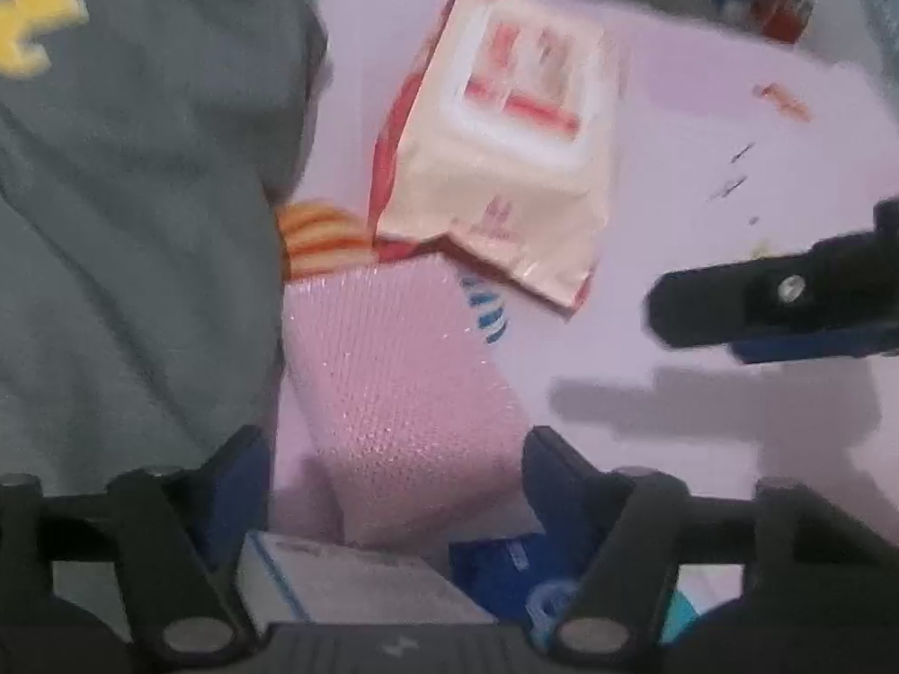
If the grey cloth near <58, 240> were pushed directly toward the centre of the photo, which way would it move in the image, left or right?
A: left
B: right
B
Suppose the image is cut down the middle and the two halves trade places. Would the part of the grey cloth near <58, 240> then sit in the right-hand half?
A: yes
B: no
A
